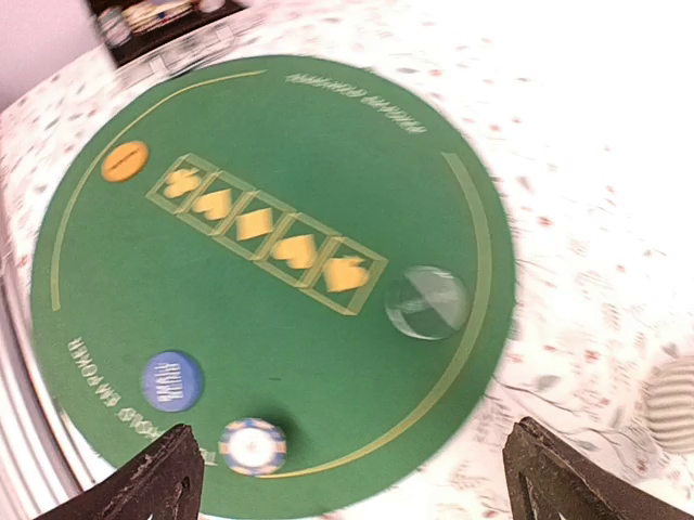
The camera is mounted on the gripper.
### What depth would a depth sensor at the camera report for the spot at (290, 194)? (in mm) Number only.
329

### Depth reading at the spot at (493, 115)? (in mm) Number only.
396

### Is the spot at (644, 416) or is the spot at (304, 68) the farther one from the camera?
spot at (304, 68)

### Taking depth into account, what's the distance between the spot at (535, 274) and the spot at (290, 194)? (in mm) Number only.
240

